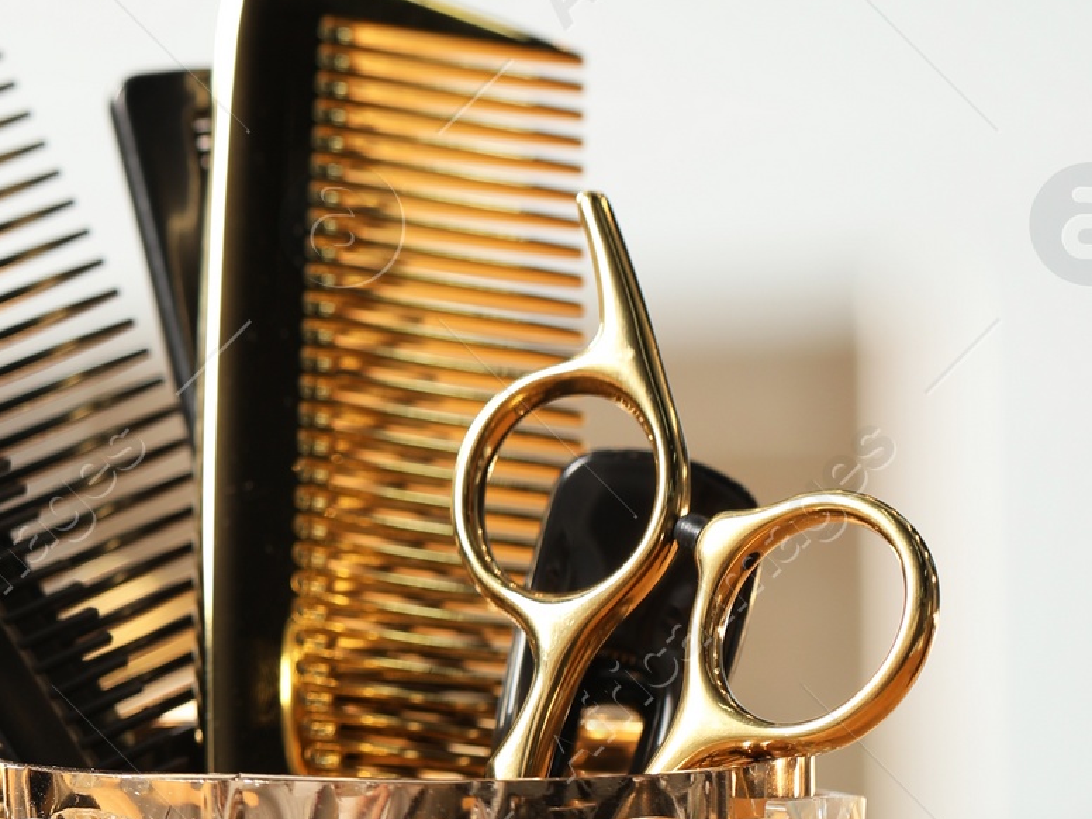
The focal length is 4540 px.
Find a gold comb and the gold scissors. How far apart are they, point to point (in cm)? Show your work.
Gold comb: pixel (370, 362), depth ≈ 45.8 cm
Gold scissors: pixel (633, 579), depth ≈ 43.3 cm
Difference in the image plane ≈ 3.2 cm
Depth difference = 45.8 - 43.3 = 2.5 cm
Straight-line distance = sqrt(difference in the image plane^2 + depth difference^2) = sqrt(3.2^2 + 2.5^2) = 4.1 cm
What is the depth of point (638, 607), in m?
0.44
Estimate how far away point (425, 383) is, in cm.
46.7
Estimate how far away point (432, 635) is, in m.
0.47
